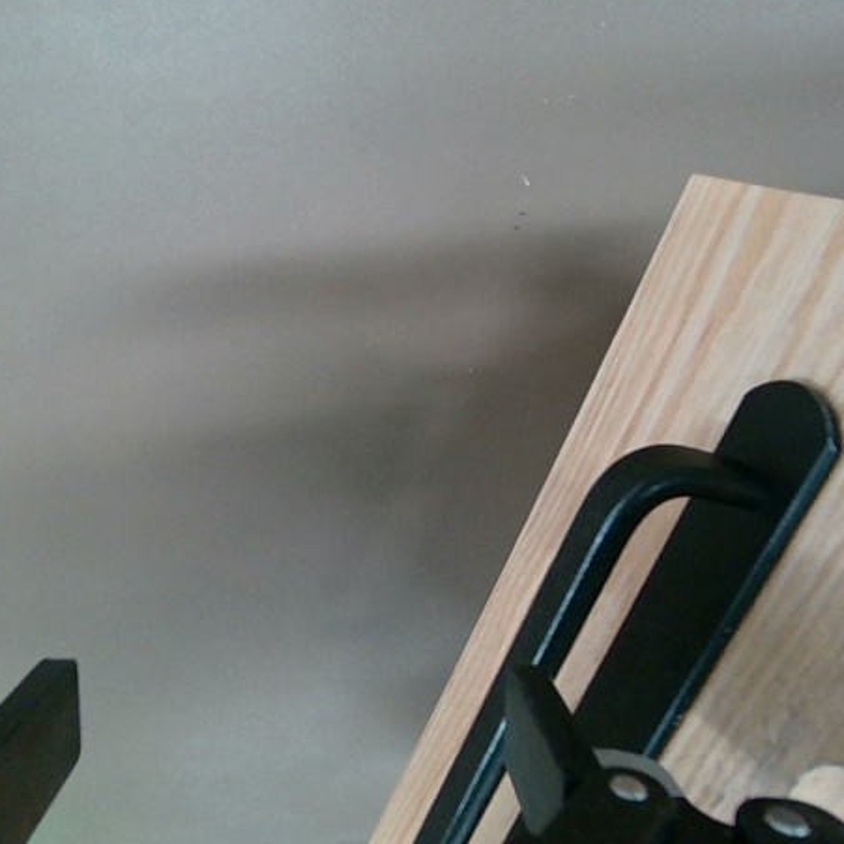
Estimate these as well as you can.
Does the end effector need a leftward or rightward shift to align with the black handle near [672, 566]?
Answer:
right
